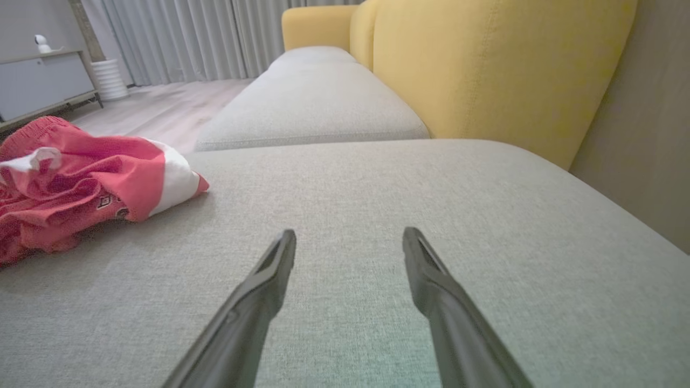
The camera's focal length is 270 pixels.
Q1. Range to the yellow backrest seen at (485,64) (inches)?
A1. 18.7 inches.

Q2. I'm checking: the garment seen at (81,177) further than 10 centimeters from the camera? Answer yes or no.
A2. yes

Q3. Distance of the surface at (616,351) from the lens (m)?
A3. I'd estimate 0.148 meters.

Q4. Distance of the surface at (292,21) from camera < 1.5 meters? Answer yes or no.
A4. no

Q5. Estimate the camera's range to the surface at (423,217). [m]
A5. 0.246 meters.

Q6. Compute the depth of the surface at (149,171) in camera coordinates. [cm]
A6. Depth: 22.1 centimeters.

